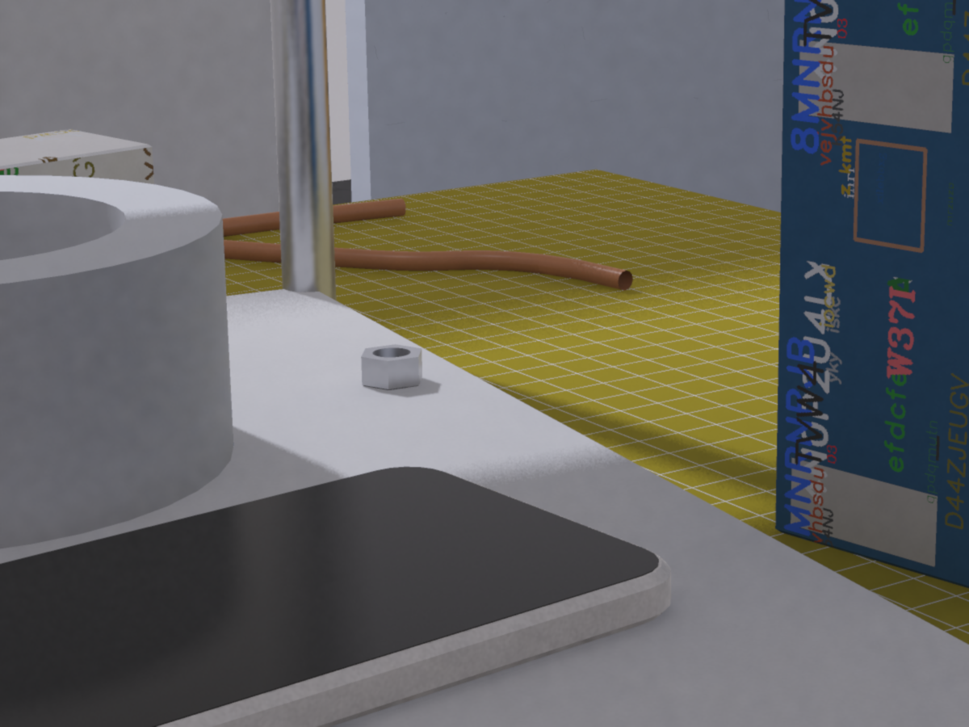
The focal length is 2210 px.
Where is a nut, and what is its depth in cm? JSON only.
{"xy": [392, 367], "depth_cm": 48.8}
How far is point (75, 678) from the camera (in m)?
0.315
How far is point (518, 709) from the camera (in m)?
0.322
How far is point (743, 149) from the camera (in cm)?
189.6
